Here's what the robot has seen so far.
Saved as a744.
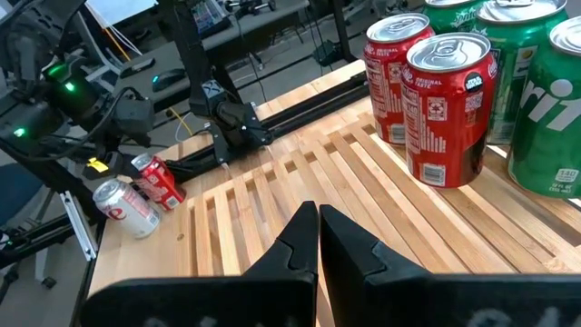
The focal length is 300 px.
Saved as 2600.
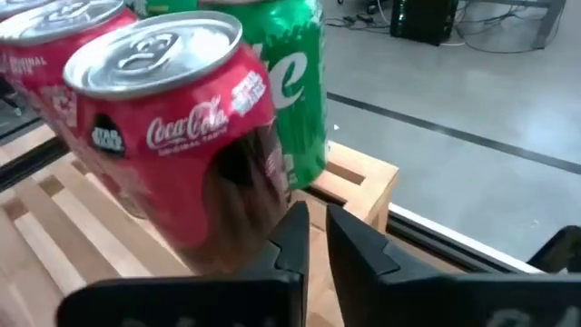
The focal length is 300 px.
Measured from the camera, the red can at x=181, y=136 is 82mm away.
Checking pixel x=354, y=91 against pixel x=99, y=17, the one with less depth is pixel x=99, y=17.
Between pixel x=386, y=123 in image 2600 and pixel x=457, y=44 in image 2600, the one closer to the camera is pixel x=386, y=123 in image 2600.
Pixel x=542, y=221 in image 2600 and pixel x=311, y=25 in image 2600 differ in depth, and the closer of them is pixel x=311, y=25 in image 2600.
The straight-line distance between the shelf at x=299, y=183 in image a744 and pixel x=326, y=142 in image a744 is 69mm.
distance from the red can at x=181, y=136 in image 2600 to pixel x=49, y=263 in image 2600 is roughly 179mm
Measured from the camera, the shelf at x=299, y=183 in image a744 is 339mm away.
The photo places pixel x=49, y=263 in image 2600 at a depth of 186mm.
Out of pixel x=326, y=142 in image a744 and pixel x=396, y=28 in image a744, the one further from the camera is pixel x=326, y=142 in image a744.
